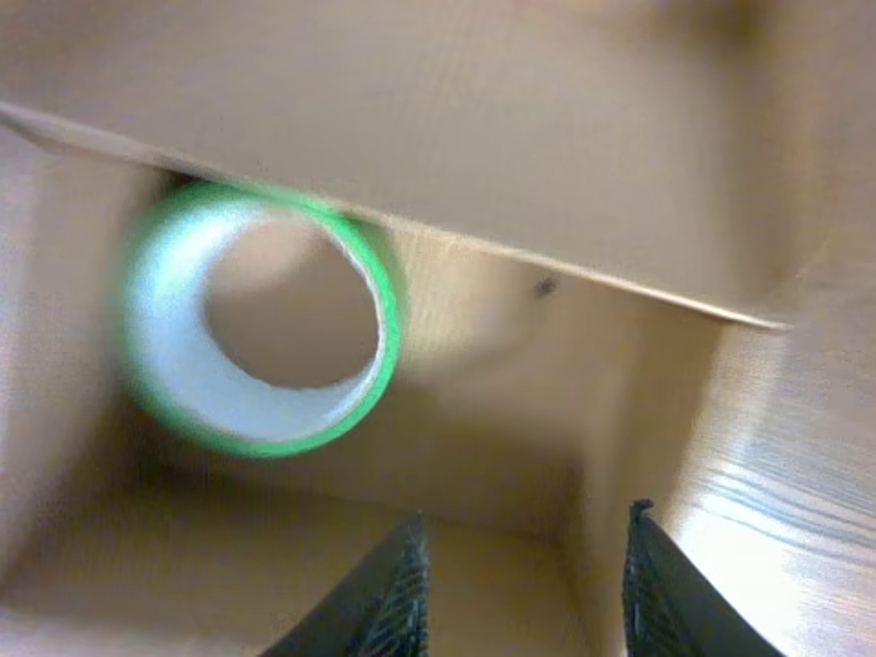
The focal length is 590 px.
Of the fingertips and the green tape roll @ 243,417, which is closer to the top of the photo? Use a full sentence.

The green tape roll @ 243,417 is nearer the top of the photo than the fingertips.

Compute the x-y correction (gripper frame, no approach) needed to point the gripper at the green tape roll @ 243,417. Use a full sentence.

In the gripper frame, pointing the fingers straight at the green tape roll @ 243,417 calls for a shift of 4.1 inches left and 1.9 inches down.

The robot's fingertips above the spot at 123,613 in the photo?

Yes.

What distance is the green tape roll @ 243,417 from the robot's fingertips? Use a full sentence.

The green tape roll @ 243,417 sits 6.2 inches from the gripper's fingertips.

